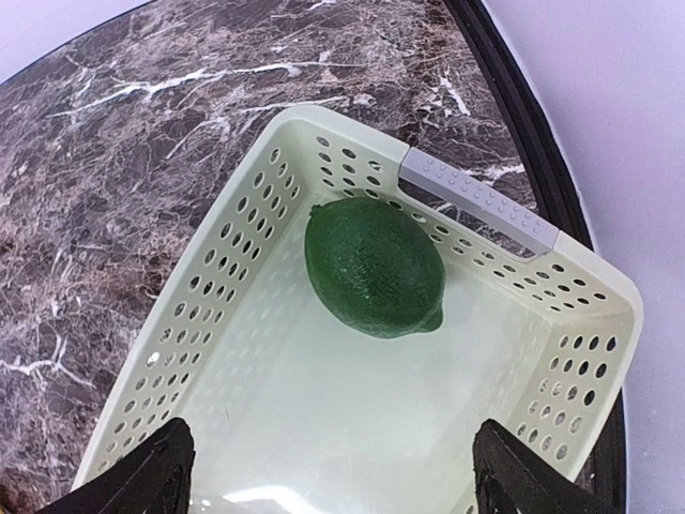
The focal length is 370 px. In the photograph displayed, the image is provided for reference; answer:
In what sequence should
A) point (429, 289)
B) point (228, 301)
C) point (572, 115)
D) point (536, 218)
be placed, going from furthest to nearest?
point (572, 115) > point (228, 301) > point (429, 289) > point (536, 218)

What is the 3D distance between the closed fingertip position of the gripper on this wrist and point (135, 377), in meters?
0.110

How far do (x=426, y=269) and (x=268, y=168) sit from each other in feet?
0.303

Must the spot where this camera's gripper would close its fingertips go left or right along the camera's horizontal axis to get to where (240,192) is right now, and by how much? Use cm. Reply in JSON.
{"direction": "left", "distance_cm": 4.4}

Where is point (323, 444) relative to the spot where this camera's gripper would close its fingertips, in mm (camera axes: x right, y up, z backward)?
(-6, -66, -117)

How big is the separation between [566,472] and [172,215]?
28.8cm

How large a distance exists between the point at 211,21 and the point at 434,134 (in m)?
0.239

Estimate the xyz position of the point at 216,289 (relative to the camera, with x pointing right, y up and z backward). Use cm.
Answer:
(-6.3, -1.7, -19.2)

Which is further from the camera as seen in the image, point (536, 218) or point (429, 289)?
point (429, 289)

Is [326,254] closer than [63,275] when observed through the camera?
Yes

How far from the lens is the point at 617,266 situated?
0.778 ft

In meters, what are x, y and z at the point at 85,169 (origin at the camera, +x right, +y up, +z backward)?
(-0.220, 0.078, -0.269)

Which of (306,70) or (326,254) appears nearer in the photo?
(326,254)

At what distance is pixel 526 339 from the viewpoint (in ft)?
0.697

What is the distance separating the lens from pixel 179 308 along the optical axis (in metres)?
0.166

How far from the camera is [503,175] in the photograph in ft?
0.783

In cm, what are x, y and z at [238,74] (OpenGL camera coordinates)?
(-7.9, 15.3, -27.4)

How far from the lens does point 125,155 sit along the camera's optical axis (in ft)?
0.877

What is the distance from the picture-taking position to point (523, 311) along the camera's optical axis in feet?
0.711

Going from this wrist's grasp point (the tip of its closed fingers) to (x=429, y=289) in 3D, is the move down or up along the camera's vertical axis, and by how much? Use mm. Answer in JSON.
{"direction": "up", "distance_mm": 37}

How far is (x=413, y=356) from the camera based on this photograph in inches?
8.55

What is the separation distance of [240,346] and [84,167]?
0.218 metres

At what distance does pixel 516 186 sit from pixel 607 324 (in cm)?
12.0

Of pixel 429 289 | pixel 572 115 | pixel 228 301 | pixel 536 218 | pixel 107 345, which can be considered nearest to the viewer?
pixel 536 218

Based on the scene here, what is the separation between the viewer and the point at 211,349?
0.220 meters

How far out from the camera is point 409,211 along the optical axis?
0.195m

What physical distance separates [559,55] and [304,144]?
25.2cm
